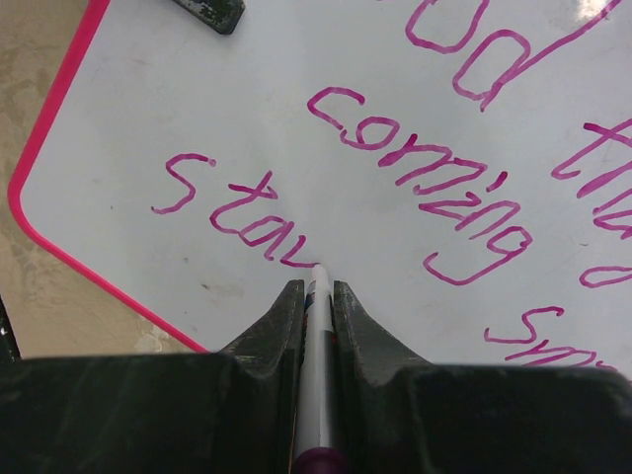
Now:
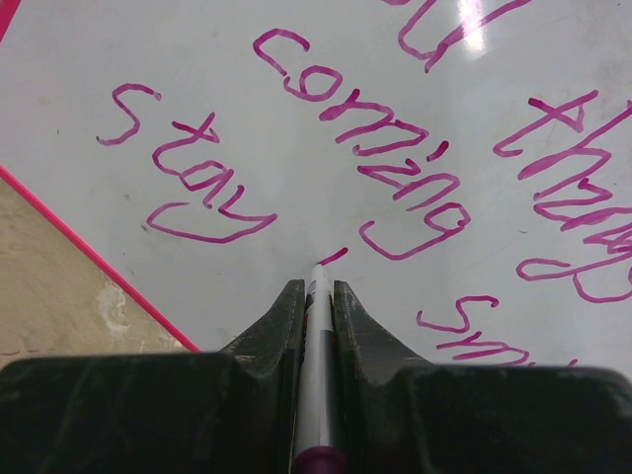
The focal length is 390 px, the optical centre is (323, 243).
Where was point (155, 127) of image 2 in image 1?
[211, 192]
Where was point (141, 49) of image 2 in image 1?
[192, 120]
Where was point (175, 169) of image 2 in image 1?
[233, 228]
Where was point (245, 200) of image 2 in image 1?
[307, 249]
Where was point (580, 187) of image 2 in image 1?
out of view
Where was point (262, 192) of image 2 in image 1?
[324, 239]
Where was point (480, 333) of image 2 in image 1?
[547, 341]
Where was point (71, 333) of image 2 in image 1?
hidden
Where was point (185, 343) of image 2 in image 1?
hidden
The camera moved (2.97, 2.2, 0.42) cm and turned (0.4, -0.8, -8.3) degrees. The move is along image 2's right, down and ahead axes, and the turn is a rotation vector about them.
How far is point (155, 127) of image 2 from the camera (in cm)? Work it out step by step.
In image 1: (211, 192)
Lens distortion: small
Without the rotation = (211, 192) rotated by (-0.4, 0.8, 8.3) degrees = (225, 180)
Parallax in x = 225 - 155 = 70 px
Pixels from centre = 225 - 323 = -98 px
Depth = (focal length · move right - pixels from centre · move ahead) / parallax = (390 · 2.97 - (-98) · 0.42) / 70 = (1158.3 - (-41.16)) / 70 = 1199.46 / 70 = 17.1 cm
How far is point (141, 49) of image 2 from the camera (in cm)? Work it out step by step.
In image 1: (192, 120)
Lens distortion: small
Without the rotation = (192, 120) rotated by (-0.4, 0.8, 8.3) degrees = (217, 106)
Parallax in x = 217 - 141 = 76 px
Pixels from centre = 217 - 323 = -106 px
Depth = (focal length · move right - pixels from centre · move ahead) / parallax = (390 · 2.97 - (-106) · 0.42) / 76 = (1158.3 - (-44.52)) / 76 = 1202.82 / 76 = 15.8 cm
